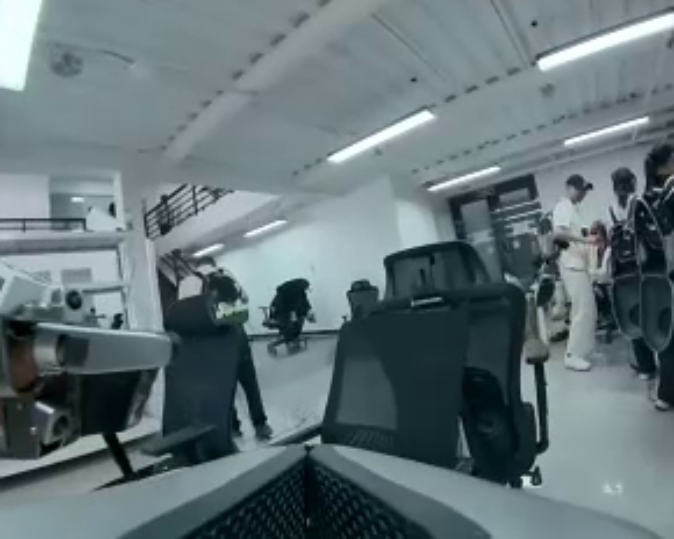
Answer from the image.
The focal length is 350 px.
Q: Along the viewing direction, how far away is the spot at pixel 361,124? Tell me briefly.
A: Looks like 3.85 m.
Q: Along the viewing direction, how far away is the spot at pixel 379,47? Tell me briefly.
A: Looks like 2.54 m.
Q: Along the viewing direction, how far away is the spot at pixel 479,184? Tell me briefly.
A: Looks like 5.27 m.
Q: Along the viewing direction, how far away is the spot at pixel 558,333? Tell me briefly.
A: Looks like 4.03 m.
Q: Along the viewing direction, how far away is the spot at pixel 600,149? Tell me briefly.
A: Looks like 4.66 m.
